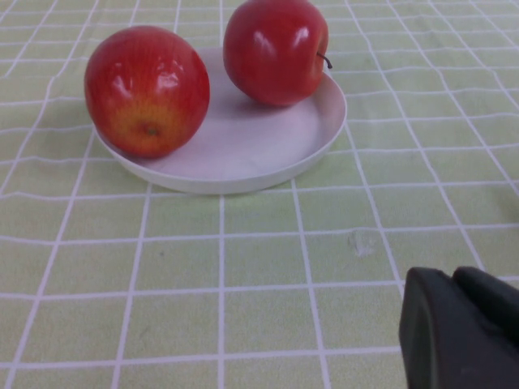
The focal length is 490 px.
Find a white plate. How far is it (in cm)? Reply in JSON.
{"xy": [249, 147], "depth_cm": 36.0}
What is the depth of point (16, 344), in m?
0.246
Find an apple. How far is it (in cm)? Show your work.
Location: (147, 81)
Edge pixels: (102, 134), (190, 46)
Apparent size = √((190 − 102)² + (134 − 46)²) = 124 px
Actual size ≈ 8.1 cm
Distance = focal length × actual size / apparent size = 490 × 8.1 / 124 = 32.0 cm
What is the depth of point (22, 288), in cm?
27.2
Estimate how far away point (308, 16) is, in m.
0.336
